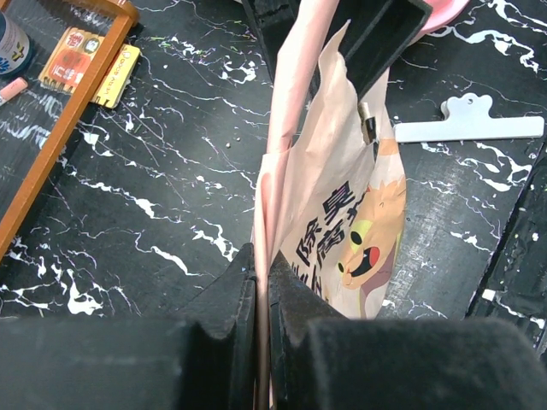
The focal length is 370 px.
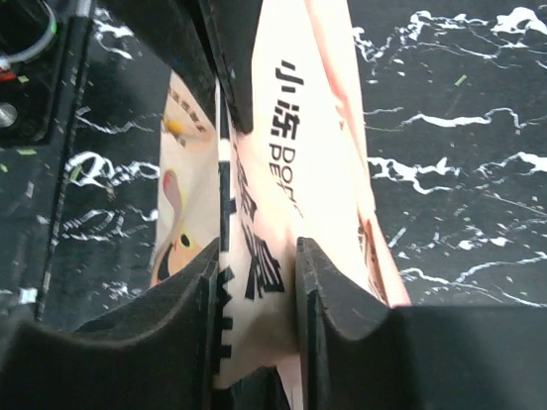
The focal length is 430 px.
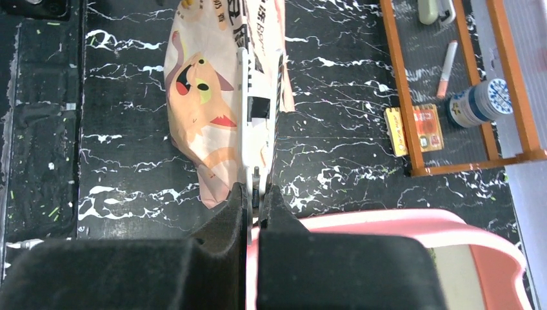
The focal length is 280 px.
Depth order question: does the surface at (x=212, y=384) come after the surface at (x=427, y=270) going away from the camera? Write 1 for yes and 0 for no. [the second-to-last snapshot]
0
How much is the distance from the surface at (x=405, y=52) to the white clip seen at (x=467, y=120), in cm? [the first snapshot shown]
10 cm
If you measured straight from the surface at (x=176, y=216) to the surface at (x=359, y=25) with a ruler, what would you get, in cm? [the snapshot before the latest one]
24 cm
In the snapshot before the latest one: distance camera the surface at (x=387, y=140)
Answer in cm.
31 cm
